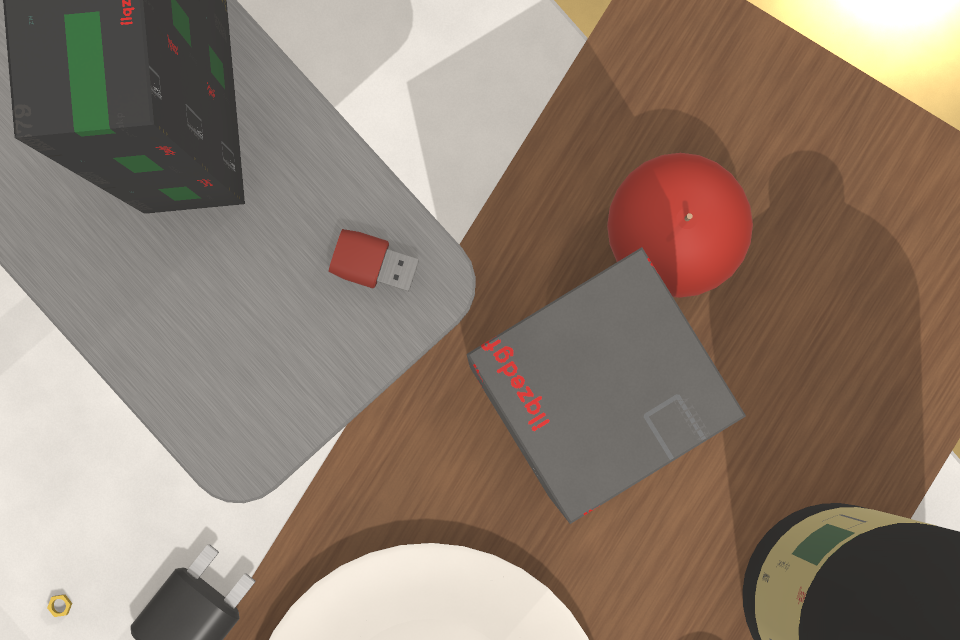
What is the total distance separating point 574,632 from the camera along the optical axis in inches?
33.77

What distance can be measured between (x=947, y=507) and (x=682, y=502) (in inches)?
4.97

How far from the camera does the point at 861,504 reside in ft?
2.88

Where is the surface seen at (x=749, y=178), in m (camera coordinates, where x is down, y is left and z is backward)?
(-0.068, -0.129, -0.887)

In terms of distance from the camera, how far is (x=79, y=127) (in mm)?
478

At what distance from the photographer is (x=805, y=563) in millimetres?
753

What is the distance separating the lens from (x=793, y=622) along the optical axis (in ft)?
2.41

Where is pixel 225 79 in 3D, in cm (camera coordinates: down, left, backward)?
(-8.3, 8.8, -64.1)

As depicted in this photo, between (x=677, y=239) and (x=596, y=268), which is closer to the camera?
(x=677, y=239)

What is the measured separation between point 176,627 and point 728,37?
0.38 meters

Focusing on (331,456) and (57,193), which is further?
(331,456)

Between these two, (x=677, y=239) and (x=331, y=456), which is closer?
(x=677, y=239)

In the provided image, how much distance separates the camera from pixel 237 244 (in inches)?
26.14

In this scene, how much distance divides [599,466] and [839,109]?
297mm

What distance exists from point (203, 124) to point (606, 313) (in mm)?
175

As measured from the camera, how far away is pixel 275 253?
664mm

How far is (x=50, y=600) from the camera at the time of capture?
0.87 meters
